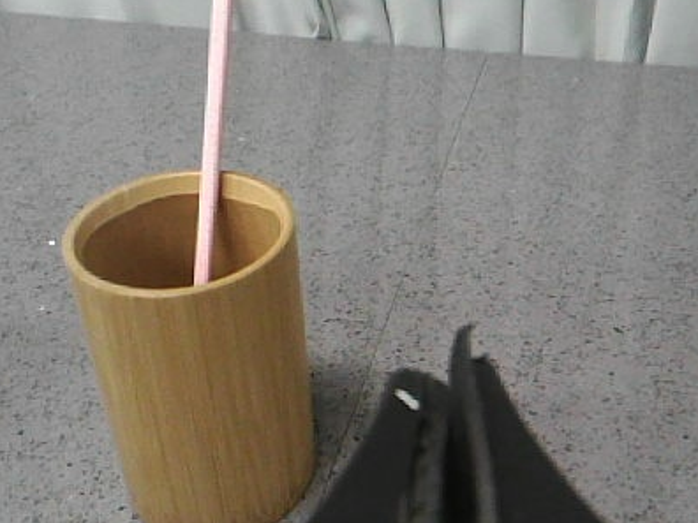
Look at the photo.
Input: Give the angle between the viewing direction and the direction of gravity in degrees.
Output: About 53°.
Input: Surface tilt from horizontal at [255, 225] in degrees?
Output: About 82°.
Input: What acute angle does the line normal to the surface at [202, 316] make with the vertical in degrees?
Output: About 90°.
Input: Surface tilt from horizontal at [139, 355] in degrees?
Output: About 89°.
